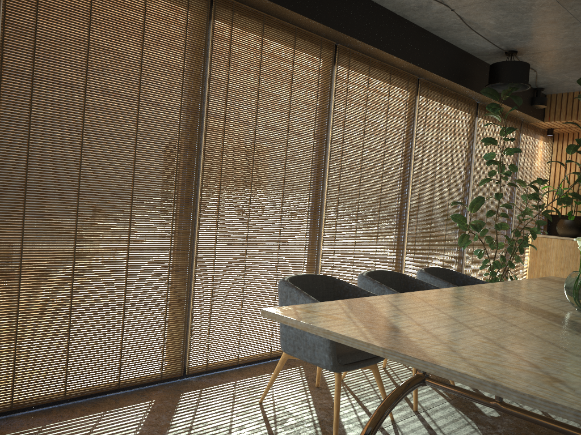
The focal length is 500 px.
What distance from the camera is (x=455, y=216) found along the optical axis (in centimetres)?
656

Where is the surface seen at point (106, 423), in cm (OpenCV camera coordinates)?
(-115, 130, 315)

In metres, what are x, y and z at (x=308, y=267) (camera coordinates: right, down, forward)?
(0.17, 0.49, 4.88)

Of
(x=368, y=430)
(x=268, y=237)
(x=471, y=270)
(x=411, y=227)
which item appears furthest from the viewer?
(x=471, y=270)

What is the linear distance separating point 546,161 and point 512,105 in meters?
2.15

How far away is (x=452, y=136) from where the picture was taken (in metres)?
6.55

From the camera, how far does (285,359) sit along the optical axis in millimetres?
3635

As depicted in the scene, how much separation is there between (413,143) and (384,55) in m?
1.23

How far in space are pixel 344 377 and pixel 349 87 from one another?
2.81 meters

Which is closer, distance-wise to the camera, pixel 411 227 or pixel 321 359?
pixel 321 359

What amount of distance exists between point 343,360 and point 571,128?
277 inches

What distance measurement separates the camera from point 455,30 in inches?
216

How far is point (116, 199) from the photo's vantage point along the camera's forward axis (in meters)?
3.52

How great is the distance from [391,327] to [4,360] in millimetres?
2398

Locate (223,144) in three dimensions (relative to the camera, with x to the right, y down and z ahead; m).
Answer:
(-0.55, -0.59, 4.10)

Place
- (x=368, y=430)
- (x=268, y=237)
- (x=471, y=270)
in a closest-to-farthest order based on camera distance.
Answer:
1. (x=368, y=430)
2. (x=268, y=237)
3. (x=471, y=270)

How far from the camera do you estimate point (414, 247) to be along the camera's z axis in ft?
20.1

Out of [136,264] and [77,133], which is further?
[136,264]

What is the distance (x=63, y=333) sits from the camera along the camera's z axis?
3.34 m

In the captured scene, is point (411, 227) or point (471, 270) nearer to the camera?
point (411, 227)

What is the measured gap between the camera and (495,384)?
165 cm

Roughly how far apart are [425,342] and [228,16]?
3.08 metres

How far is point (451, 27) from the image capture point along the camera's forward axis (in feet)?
17.7
